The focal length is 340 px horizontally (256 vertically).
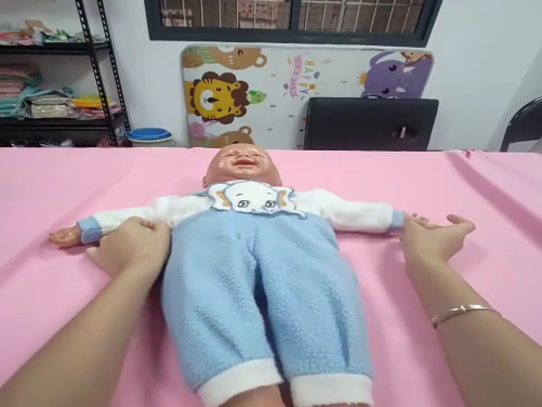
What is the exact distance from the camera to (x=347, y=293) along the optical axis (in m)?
0.276

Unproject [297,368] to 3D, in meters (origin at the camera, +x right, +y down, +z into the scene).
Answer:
(0.018, 0.151, 0.237)

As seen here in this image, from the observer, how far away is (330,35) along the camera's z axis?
7.192 feet

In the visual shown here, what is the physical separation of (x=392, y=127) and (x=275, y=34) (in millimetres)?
1119

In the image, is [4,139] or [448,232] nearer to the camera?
[448,232]

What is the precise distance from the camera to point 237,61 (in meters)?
2.001

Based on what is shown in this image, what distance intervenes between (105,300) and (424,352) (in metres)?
0.276

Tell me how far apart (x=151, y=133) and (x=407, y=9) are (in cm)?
189.7

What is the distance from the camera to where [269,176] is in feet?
1.564

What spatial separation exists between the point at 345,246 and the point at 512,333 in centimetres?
21.4

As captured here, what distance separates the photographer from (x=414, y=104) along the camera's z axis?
2.457 meters

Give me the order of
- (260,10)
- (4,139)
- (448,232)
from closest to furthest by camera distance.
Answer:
(448,232) < (4,139) < (260,10)

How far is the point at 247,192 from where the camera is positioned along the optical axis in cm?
42.2

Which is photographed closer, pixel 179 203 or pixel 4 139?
pixel 179 203

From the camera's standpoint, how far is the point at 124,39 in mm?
1936

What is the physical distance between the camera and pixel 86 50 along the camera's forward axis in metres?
1.717

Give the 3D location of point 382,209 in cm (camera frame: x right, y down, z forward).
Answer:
(14.9, 1.1, 47.9)

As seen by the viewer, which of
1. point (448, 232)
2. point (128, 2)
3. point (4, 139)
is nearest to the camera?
point (448, 232)

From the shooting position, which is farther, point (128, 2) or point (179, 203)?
point (128, 2)

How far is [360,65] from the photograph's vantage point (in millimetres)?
2271

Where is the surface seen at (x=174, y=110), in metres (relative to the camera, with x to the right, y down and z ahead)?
(-0.624, -0.790, 2.194)

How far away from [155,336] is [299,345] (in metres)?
0.133

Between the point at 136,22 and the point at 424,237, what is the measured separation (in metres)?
2.279
